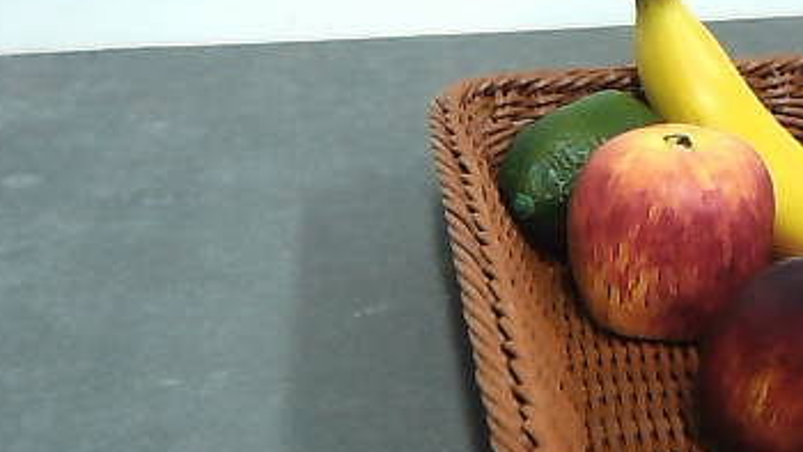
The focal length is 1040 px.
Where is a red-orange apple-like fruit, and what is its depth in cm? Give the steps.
Pixel: (673, 207)
Endpoints: (672, 125), (672, 340)
Apparent span = 340 − 125 = 215 px
Physical span ≈ 7.2 cm
Distance from the camera = focal length × physical span ÷ apparent span = 1040 × 7.2 ÷ 215 = 34.8 cm
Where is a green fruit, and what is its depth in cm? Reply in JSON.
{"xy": [556, 145], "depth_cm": 39.5}
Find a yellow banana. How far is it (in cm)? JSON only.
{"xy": [694, 81], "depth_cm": 41.1}
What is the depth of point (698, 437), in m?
0.322
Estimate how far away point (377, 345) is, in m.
0.386
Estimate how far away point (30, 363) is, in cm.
37.7
